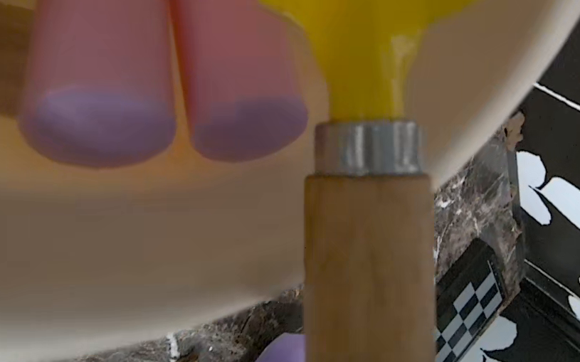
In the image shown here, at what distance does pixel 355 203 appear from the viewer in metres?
0.070

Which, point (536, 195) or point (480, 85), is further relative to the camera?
point (536, 195)

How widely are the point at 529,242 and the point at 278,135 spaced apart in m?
0.717

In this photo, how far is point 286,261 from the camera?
101 mm

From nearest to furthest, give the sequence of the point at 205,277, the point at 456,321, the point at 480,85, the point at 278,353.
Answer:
the point at 205,277 < the point at 480,85 < the point at 278,353 < the point at 456,321

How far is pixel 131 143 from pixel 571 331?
853 mm

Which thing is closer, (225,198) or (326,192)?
(326,192)

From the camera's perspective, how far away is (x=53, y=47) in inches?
3.43

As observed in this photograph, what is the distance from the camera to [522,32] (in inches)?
4.42

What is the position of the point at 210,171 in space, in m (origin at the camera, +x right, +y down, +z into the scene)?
(-0.017, -0.003, 0.109)

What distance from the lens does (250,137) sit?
0.106 m

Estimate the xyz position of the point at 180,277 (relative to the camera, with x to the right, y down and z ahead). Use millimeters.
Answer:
(-19, 16, 92)

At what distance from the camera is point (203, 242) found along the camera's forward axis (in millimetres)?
98

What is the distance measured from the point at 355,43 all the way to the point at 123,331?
58 mm

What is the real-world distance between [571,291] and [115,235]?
77.9 centimetres

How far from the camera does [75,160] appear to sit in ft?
0.311

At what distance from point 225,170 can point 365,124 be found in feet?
0.155

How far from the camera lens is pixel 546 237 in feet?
2.149

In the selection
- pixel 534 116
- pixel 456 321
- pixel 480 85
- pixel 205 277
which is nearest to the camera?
pixel 205 277

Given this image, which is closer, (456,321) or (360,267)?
(360,267)

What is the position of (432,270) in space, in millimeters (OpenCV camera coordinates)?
(23, 13, 74)

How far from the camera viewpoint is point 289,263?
0.101 metres

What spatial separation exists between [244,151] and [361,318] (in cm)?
4.9
